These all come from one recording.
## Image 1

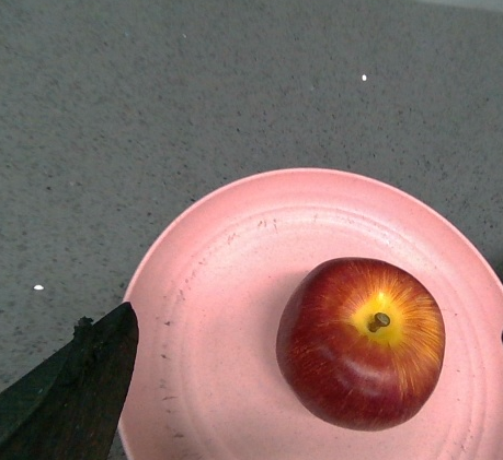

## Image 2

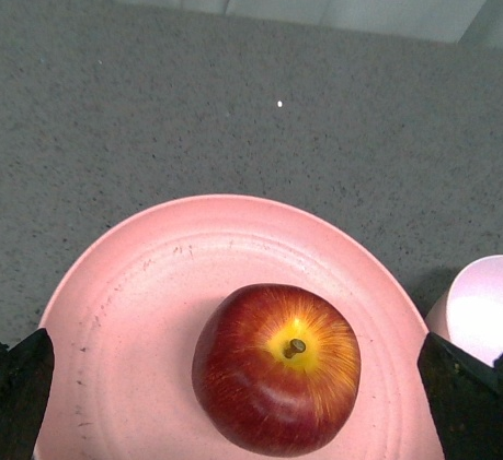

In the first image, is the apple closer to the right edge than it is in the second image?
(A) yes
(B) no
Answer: A
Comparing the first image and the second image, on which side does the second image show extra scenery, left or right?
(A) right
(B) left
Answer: A
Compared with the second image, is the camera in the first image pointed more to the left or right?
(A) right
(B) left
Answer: B
